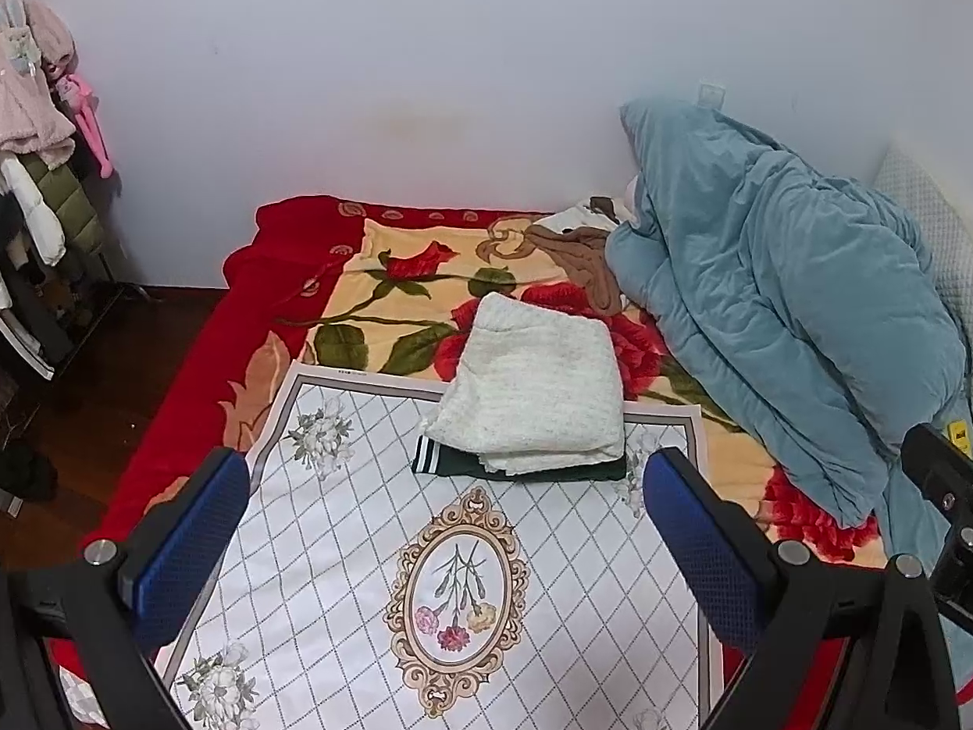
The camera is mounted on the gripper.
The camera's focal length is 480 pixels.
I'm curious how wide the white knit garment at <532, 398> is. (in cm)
Approx. 27.7 centimeters
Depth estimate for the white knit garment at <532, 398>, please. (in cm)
Approx. 71.1 centimeters
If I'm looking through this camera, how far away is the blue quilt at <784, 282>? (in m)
Approx. 0.755 meters
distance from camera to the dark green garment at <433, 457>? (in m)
Approx. 0.811 meters
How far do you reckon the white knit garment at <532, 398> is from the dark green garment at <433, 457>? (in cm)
Approx. 22.3 centimeters
